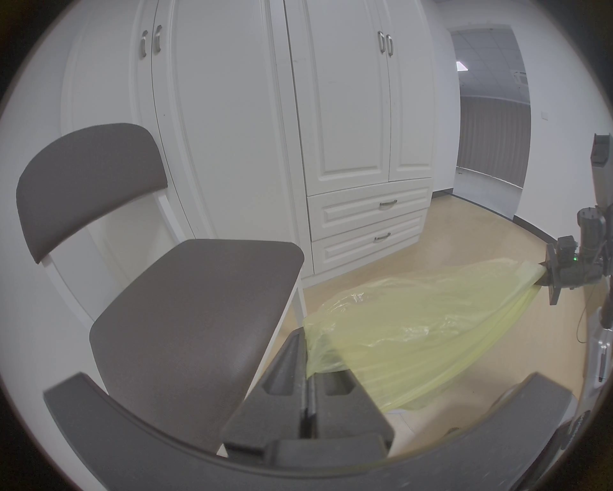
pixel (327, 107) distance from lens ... 43.2 cm
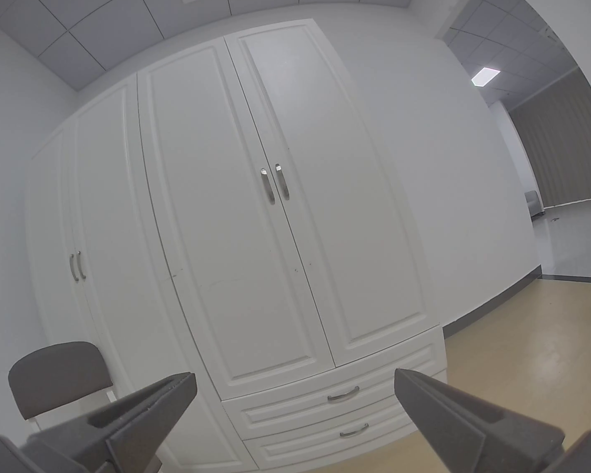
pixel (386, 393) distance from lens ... 58.3 cm
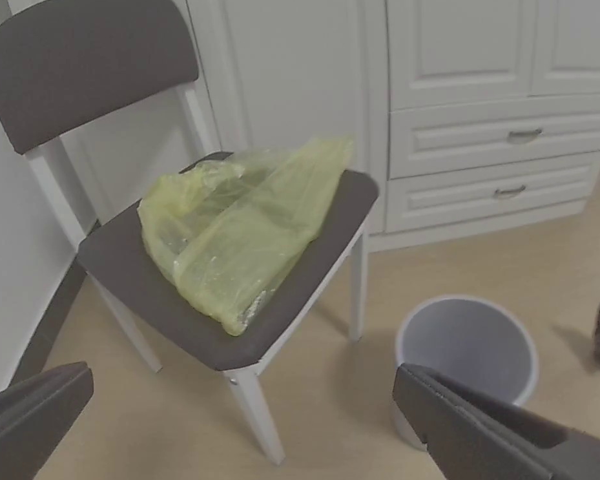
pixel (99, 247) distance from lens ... 45.0 cm
